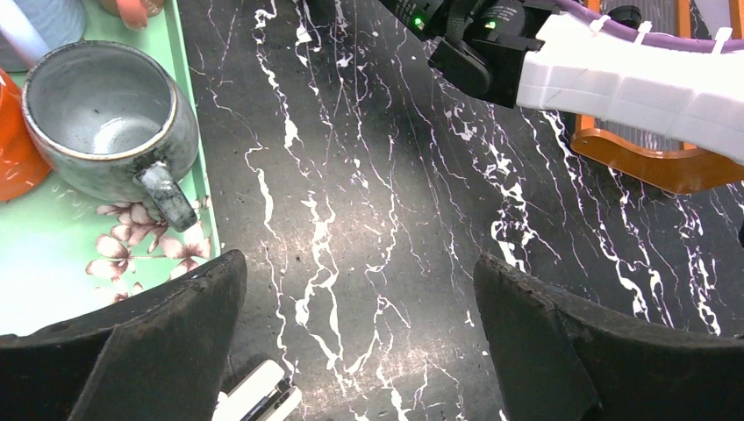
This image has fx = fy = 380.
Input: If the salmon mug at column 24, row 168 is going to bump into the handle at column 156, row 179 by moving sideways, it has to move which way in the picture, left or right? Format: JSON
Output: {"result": "right"}
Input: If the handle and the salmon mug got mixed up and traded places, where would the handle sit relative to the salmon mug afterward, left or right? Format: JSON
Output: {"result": "left"}
